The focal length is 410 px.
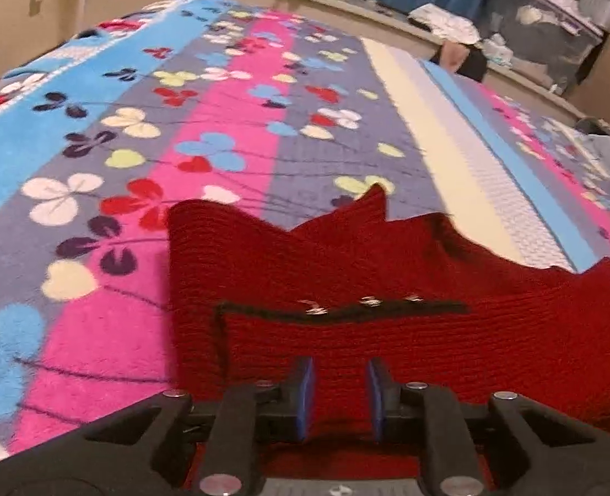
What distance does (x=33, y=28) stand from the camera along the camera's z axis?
1294 millimetres

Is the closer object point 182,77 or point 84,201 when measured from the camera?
point 84,201

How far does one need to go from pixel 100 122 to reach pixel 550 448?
45.8 cm

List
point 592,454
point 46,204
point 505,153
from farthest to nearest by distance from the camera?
point 505,153 > point 46,204 > point 592,454

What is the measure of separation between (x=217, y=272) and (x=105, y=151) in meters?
0.222

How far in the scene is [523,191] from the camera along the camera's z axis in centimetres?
61.9

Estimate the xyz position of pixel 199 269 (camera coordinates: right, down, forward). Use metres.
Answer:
(-0.058, 0.011, 0.221)

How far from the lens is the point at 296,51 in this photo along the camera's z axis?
0.813 metres

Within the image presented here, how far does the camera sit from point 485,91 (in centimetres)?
125.3

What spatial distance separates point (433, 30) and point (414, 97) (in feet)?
3.927

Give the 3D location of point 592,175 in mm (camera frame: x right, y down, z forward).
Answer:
(832, -224, 976)

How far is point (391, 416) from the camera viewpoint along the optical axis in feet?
0.307

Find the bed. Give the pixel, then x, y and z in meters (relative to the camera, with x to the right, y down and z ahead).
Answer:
(79, 174), at (-0.198, -0.066, 0.317)

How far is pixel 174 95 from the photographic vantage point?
48.5cm

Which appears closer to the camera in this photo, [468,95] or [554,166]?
[554,166]

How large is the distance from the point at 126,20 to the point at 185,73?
326mm

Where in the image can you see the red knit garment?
[411,317]

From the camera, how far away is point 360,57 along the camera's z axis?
958mm

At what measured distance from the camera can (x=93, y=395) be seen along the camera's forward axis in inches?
7.31
